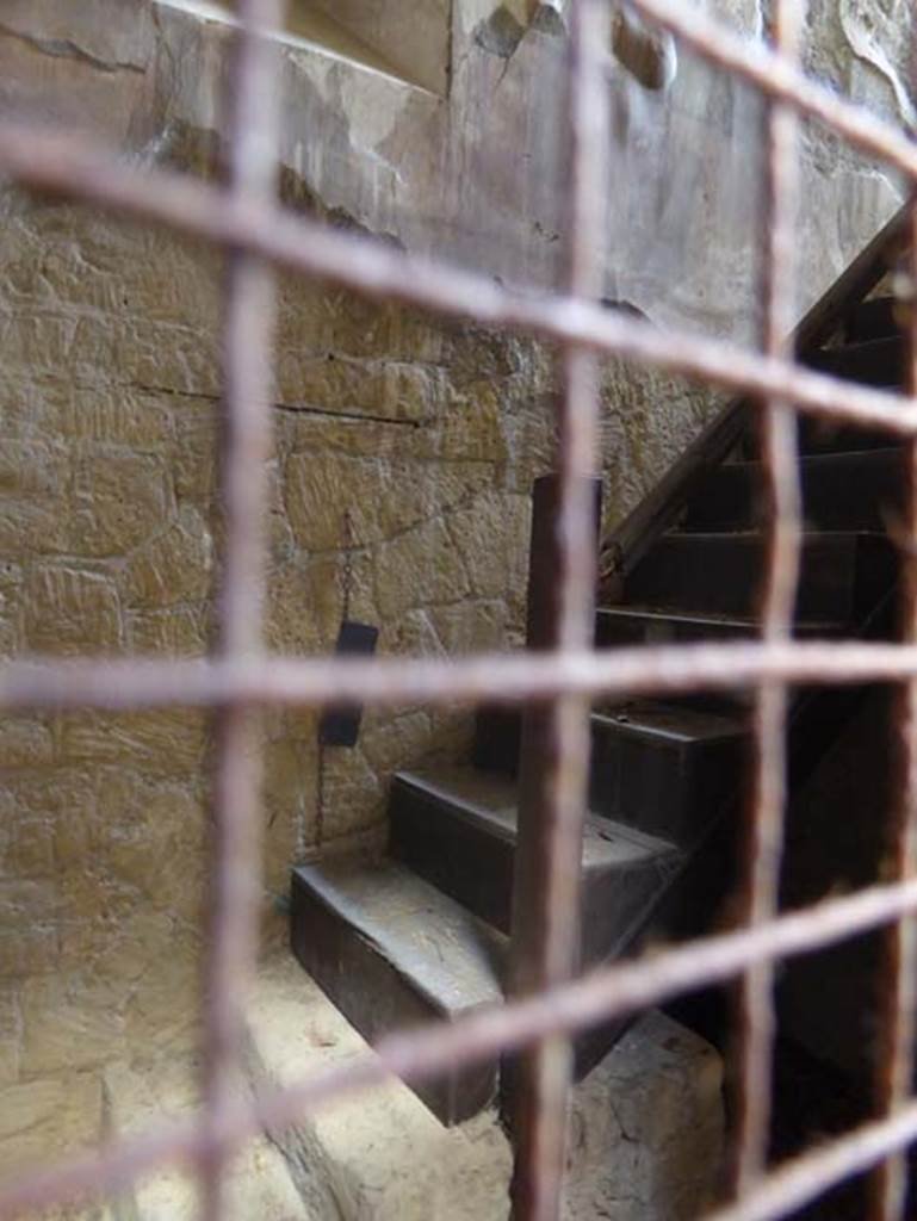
The camera sees the stair tread at (503,805) at a depth of 211 centimeters.
Comparing the point at (297,365) with the bottom step at (400,961), the nearer to the camera is the bottom step at (400,961).
The black hanging tag at (348,713) appears at a camera distance of 227 centimeters.
The wooden stair step at (485,848) sits 199 centimeters from the camera.
The camera depth at the point at (377,770) is 233 centimeters.
distance from the bottom step at (400,961) to the point at (377,770) is roughly 56 centimeters
